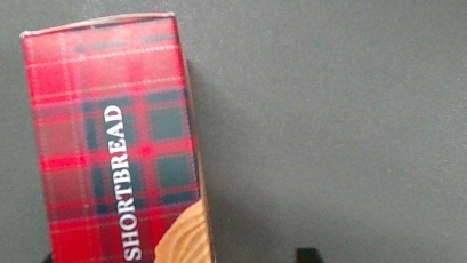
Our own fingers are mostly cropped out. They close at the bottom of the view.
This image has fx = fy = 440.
What left/right and up/down correction puts the box at (120, 143) dead ahead of the jaws? left 1.2 cm and up 5.2 cm
How far does the camera sit from the box at (120, 143)? around 11.4 cm
